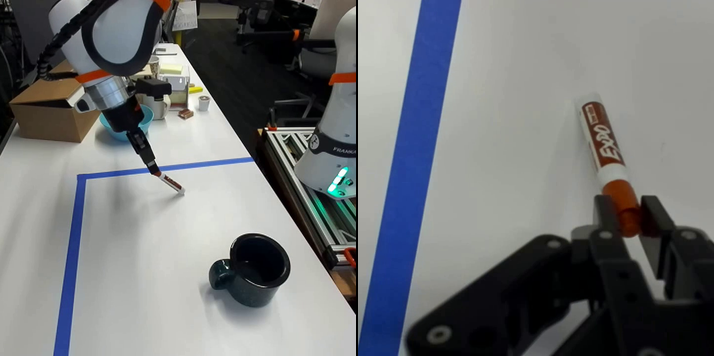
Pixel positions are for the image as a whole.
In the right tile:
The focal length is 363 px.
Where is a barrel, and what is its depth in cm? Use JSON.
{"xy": [604, 133], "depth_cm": 21.3}
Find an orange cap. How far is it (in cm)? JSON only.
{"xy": [620, 193], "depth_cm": 17.5}
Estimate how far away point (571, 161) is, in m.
0.255
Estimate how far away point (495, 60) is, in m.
0.241
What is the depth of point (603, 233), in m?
0.128
